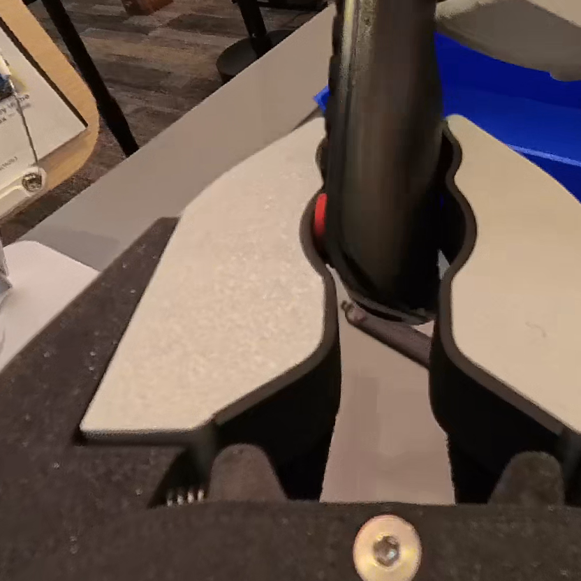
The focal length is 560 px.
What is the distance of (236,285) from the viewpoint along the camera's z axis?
0.085m

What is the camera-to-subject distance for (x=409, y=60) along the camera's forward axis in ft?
0.296

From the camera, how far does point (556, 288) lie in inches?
3.08

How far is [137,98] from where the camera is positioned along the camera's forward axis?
7.616 feet

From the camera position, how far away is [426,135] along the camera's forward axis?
3.66 inches

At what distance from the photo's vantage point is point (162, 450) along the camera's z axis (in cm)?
7.0

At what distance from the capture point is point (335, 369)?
0.265ft

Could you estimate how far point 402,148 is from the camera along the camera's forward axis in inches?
3.52

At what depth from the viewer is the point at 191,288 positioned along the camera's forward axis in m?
0.086
